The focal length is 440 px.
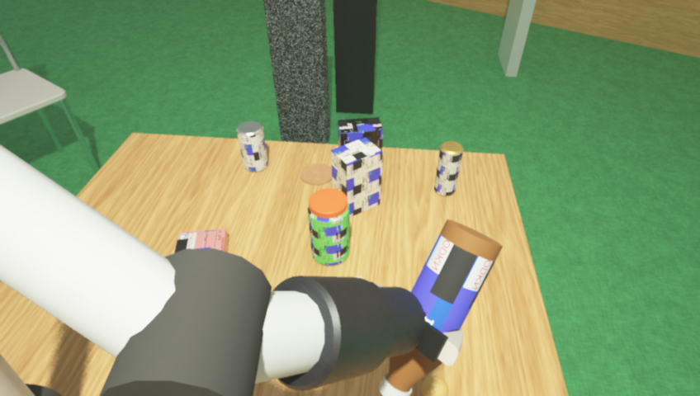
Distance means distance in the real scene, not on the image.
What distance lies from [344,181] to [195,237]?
1.125 ft

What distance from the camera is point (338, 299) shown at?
272 millimetres

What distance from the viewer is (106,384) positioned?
18.8 centimetres

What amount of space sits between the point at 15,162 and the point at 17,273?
56 mm

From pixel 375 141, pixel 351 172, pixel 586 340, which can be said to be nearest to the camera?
pixel 351 172

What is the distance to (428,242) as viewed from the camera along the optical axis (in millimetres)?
985

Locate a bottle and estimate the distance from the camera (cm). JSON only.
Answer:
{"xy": [444, 296], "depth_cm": 39.5}

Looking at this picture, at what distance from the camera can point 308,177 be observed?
1.155 metres

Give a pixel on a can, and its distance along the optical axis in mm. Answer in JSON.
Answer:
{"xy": [253, 146], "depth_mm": 1124}

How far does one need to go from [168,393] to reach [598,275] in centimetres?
185.6

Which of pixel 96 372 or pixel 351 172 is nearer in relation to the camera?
pixel 96 372

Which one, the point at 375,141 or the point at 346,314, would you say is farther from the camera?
the point at 375,141

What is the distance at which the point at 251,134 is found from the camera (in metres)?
1.102

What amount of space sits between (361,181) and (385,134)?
4.971ft

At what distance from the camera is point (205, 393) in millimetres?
182

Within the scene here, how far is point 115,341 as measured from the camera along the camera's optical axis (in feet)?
0.650

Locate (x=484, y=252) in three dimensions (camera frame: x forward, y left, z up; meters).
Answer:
(0.389, -0.119, -0.048)

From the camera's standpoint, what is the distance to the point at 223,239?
0.938 m

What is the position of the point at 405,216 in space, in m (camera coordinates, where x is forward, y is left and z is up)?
(1.048, -0.132, -0.044)

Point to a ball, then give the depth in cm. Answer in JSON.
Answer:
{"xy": [434, 386], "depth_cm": 69.3}

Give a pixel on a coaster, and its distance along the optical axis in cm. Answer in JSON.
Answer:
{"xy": [316, 174], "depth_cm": 116.5}
